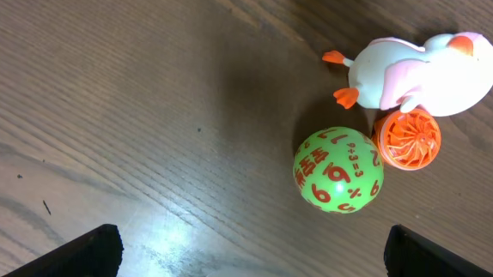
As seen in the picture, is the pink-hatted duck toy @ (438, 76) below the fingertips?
Nope.
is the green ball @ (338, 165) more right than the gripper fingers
yep
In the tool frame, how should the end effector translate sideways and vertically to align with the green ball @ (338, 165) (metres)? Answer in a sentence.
In gripper coordinates, pointing the fingers straight at the green ball @ (338, 165) calls for a shift of 0.061 metres right and 0.024 metres down.
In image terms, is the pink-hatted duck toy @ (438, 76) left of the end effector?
nope
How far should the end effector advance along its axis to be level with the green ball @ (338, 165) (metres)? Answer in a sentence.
Along the gripper's pointing direction, the green ball @ (338, 165) lies ahead of the fingertips by 0.090 metres.
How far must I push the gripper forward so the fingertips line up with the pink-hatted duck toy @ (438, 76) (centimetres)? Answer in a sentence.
Ignoring sideways offset, the pink-hatted duck toy @ (438, 76) is ahead of the fingertips along the tool axis by 13.6 centimetres.
